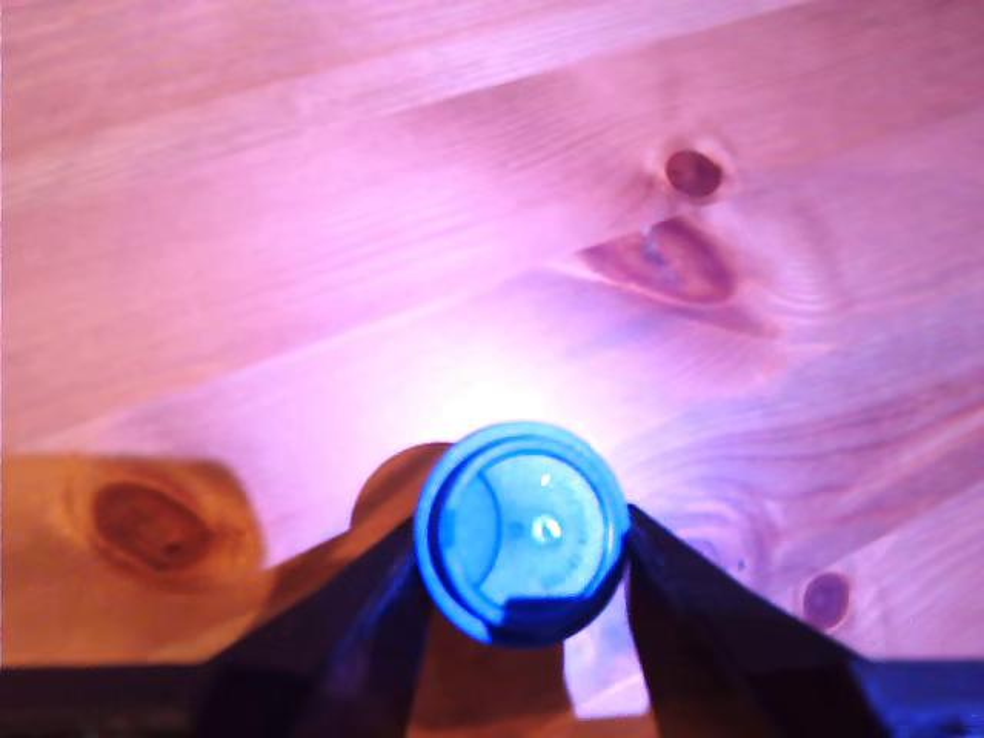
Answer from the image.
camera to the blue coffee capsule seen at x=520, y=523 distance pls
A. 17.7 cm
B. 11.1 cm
B

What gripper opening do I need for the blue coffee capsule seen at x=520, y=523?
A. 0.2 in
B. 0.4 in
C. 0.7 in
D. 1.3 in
D

